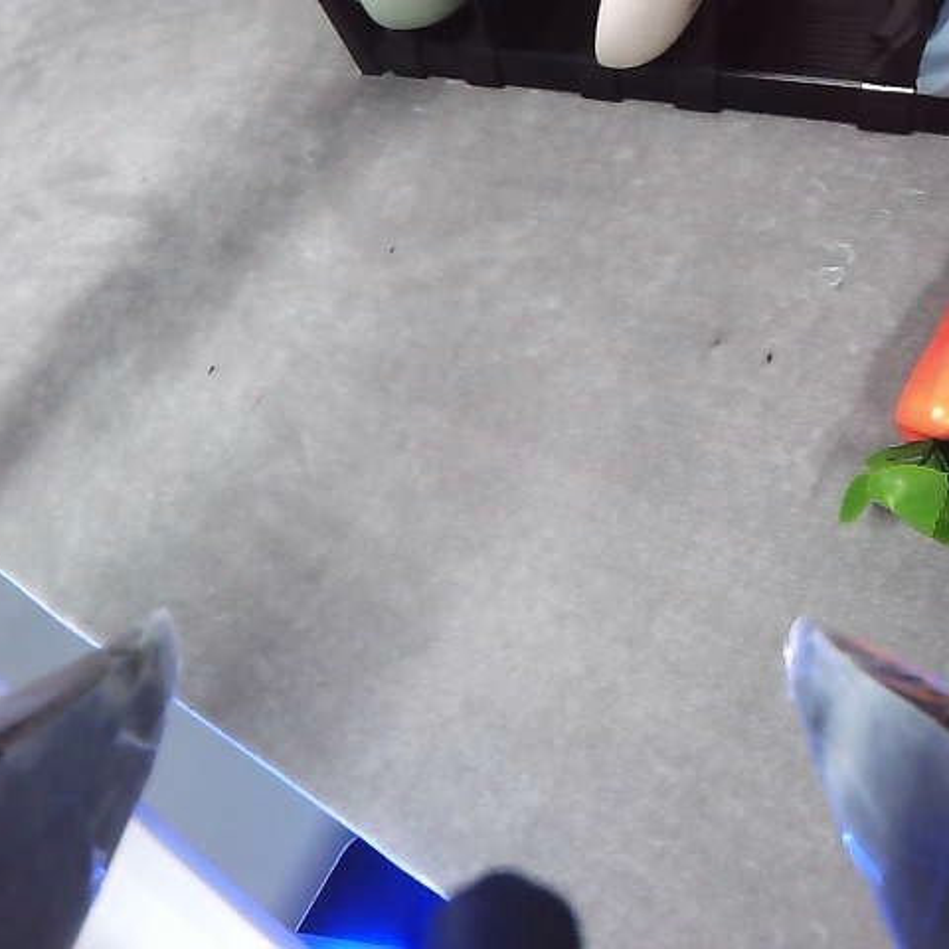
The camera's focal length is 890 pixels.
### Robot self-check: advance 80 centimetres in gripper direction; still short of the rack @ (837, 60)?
no

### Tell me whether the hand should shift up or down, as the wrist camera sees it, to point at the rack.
up

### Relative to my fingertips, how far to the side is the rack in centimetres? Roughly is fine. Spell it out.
seventeen centimetres right

